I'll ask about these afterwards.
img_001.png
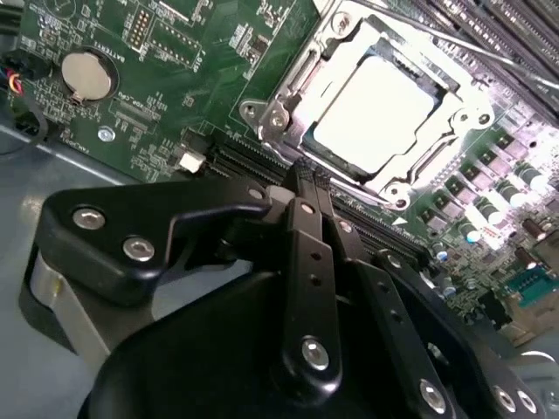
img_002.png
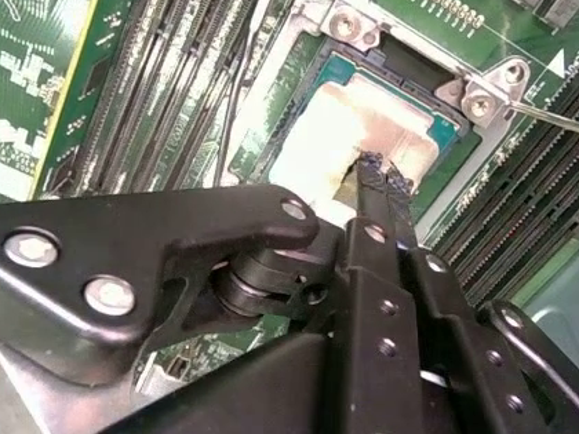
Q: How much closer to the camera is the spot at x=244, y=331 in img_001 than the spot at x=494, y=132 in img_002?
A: 0.10 meters.
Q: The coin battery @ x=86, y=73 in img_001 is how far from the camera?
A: 0.14 meters.
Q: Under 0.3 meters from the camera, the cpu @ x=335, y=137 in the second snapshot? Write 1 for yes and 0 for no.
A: 1
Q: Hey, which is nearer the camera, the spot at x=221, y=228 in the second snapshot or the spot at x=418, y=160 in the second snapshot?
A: The spot at x=221, y=228 in the second snapshot.
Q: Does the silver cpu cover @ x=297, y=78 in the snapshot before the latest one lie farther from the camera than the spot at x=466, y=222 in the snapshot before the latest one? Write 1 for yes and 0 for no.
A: 0
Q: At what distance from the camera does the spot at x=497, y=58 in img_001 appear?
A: 0.14 meters.
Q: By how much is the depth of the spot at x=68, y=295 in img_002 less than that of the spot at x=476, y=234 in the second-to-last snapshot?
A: 0.12 meters.
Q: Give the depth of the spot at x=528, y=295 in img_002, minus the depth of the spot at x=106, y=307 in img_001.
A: 0.13 meters.
